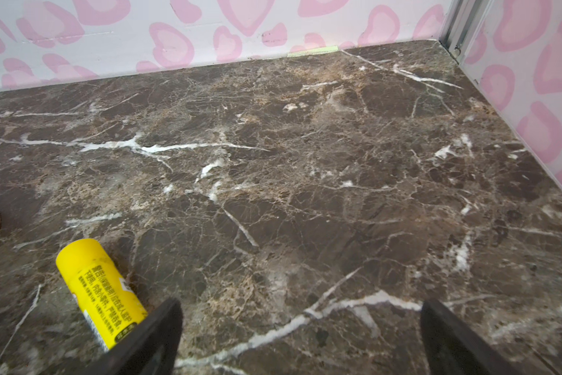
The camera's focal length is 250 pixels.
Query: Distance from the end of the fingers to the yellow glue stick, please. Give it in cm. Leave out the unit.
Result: 12.7
